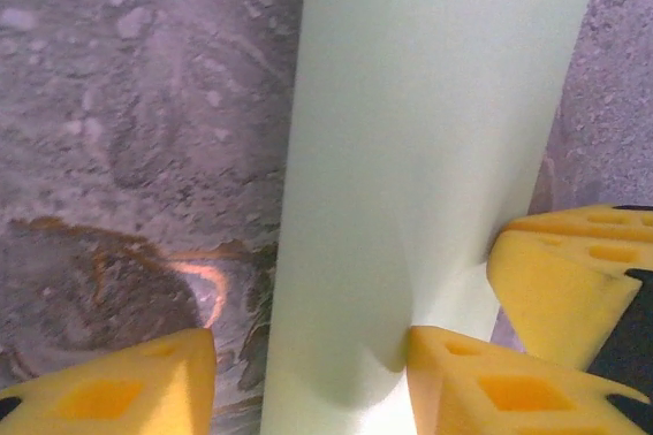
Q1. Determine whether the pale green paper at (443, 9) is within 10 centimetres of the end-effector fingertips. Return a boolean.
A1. true

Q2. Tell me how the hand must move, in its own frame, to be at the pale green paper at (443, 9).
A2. 2.6 centimetres right, 6.4 centimetres up, 2.6 centimetres forward

